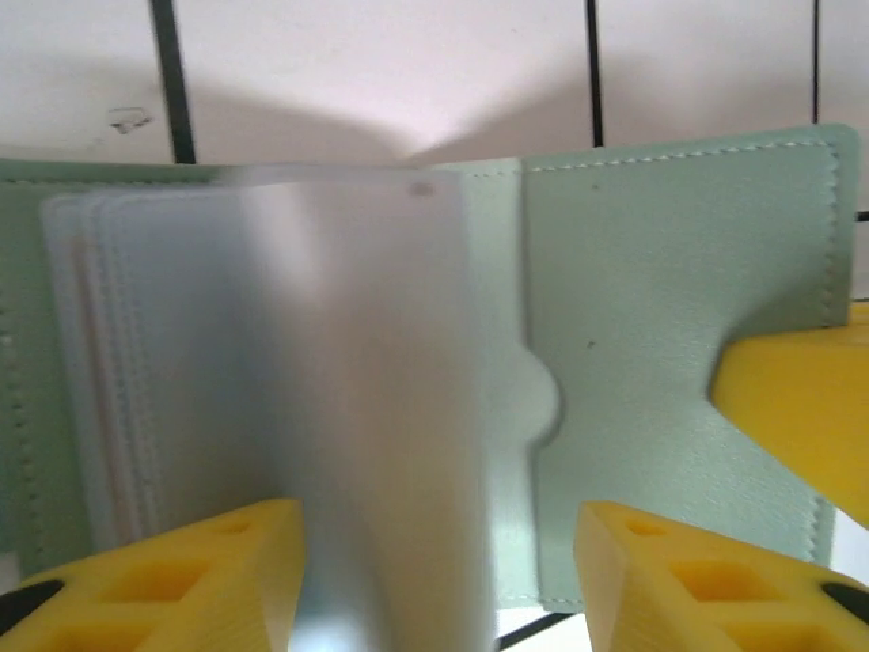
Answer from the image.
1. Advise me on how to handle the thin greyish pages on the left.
Grip them gently by an edge so they don't crease or tear.
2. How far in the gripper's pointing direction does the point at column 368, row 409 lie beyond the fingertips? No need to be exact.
6 millimetres
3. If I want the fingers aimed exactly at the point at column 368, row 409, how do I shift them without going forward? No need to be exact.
12 millimetres left and 20 millimetres up
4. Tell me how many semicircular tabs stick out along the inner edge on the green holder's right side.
One
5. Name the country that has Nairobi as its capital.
Nairobi is the capital of Kenya.
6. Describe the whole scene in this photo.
A pale green holder with light stitching lies open on a white surface crossed by dark lines. A stack of thin, translucent greyish sleeves or pages sits over its left side, looking blurry. Yellow gripper parts reach in from the bottom and right edges.
